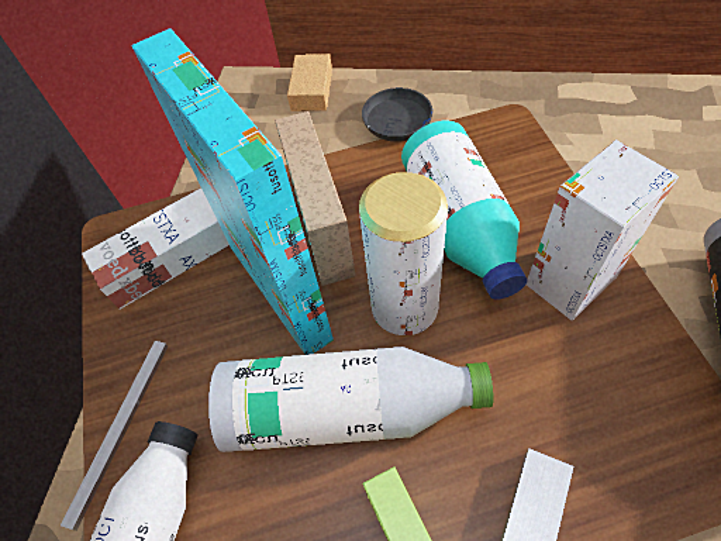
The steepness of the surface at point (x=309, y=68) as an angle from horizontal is 0 degrees.
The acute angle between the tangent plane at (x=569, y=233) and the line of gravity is 0 degrees.
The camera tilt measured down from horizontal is 57 degrees.
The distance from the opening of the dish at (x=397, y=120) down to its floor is 1.0 cm.
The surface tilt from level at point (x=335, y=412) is 38 degrees.
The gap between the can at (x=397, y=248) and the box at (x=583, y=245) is 7.3 cm.
